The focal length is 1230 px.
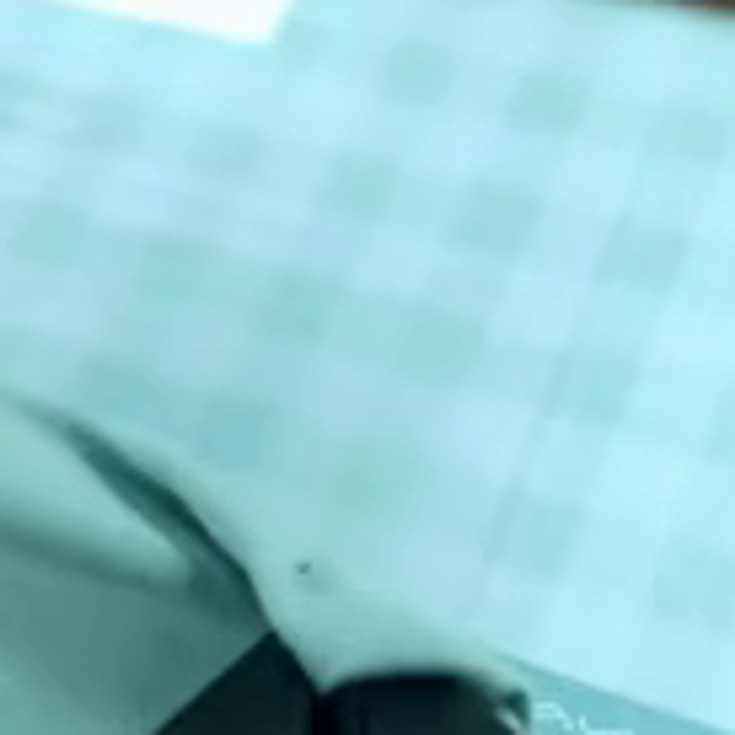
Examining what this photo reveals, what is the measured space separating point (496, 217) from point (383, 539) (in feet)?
0.61

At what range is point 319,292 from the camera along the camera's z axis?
25.84 inches

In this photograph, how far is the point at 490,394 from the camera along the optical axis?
617mm

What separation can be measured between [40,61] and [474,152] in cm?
27.5

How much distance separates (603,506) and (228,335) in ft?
0.70

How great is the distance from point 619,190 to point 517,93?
8.3 centimetres

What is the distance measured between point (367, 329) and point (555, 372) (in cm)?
10.0

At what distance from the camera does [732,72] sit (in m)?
0.67

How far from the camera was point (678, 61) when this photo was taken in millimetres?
676

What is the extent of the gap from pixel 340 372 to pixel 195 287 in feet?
0.32

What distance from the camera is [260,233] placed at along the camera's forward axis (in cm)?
67.5

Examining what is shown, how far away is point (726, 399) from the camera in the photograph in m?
0.60

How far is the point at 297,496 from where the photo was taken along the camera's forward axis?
2.011ft

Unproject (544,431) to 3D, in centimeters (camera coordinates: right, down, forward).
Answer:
(8.7, 3.2, 60.7)

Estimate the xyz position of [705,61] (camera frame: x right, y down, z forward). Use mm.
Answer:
(181, -164, 673)

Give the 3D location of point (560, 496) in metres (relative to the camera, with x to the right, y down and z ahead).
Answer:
(0.093, 0.062, 0.593)

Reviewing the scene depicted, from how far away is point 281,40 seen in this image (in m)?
0.72

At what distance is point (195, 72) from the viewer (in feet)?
2.37
